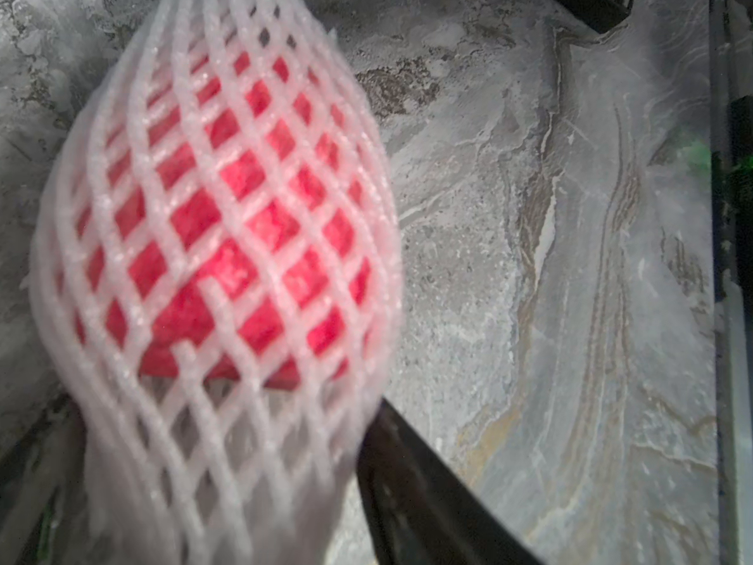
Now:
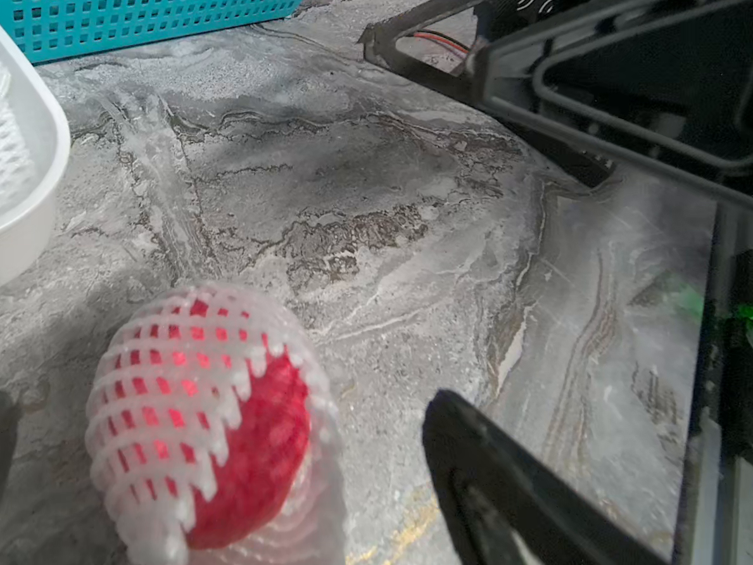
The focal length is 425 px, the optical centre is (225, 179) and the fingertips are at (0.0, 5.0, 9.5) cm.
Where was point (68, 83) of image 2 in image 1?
out of view
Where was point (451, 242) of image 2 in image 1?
[467, 104]
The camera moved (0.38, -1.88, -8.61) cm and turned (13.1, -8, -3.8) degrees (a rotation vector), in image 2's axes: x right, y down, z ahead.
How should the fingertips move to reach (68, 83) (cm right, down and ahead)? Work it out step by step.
Same point in image 1: out of view, so can't triangulate
Estimated depth ≈ 30.3 cm
Right of the camera ≈ -11.2 cm
Down from the camera ≈ -6.4 cm
From the fingertips = (right, down, depth) - fingertips = (-11.2, -6.4, 30.3) - (0.0, 5.0, 9.5) = (-11.2, -11.4, 20.8) cm
If I closed now, would that point be between the fingertips? no
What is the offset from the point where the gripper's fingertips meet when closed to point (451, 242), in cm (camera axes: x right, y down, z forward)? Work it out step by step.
Same point in image 1: (467, 104)
Lens distortion: small
With the camera's turn undone = (467, 104) rotated by (-13.1, 8, 3.8) degrees = (552, 219)
Shift in x = 552 - 451 = 101 px
Pixels from centre = 552 - 225 = 327 px
Depth = (focal length · move right - pixels from centre · move ahead) / shift = (425 · 0.38 - 327 · (-8.61)) / 101 = (161.5 - (-2815.47)) / 101 = 2976.97 / 101 = 29.5 cm
Right of the camera ≈ 15.7 cm
Down from the camera ≈ 4.1 cm
From the fingertips = (right, down, depth) - fingertips = (15.7, 4.1, 29.5) - (0.0, 5.0, 9.5) = (15.7, -0.9, 20.0) cm
If I closed now, would that point be between the fingertips? no
